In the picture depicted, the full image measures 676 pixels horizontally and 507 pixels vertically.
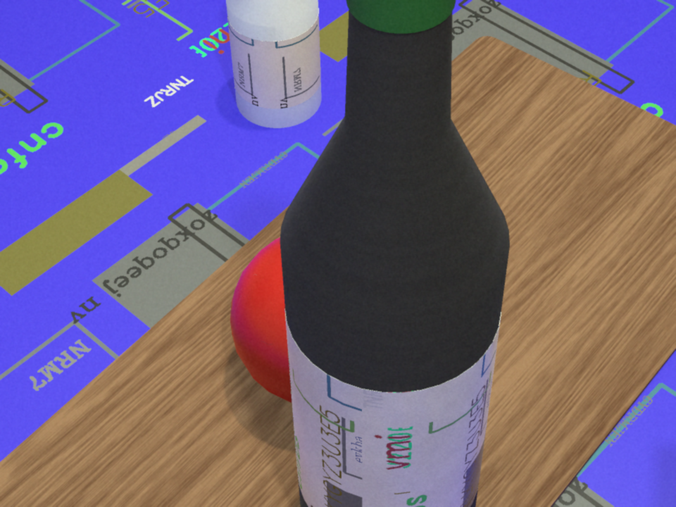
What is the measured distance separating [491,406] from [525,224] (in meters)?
0.117

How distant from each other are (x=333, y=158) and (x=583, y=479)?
0.839ft

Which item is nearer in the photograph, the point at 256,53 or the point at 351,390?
the point at 351,390

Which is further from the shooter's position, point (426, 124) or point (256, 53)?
point (256, 53)

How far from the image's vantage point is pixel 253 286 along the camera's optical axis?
56.4 centimetres

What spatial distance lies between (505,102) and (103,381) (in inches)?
11.18

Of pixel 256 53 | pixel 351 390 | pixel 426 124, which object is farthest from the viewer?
pixel 256 53

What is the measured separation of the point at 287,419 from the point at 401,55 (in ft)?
0.941

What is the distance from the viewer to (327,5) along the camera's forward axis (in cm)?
80.1

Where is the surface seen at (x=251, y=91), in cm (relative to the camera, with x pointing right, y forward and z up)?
(-4.8, 71.3, 9.0)

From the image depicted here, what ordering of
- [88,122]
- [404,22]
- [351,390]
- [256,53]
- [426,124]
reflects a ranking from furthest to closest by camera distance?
[88,122]
[256,53]
[351,390]
[426,124]
[404,22]

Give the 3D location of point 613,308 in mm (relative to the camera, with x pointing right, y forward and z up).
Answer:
(137, 637, -28)

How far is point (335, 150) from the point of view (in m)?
0.388

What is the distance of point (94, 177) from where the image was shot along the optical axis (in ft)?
2.317

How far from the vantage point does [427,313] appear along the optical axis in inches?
15.66

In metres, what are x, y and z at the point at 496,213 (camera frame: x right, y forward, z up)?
(0.051, 0.412, 0.013)

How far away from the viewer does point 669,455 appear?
0.585 m

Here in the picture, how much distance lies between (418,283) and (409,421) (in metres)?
0.068

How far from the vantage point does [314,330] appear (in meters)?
0.418

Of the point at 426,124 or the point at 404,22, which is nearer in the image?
the point at 404,22

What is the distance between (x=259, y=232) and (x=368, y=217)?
0.295 meters

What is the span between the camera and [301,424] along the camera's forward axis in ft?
1.567

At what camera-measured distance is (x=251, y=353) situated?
1.854ft
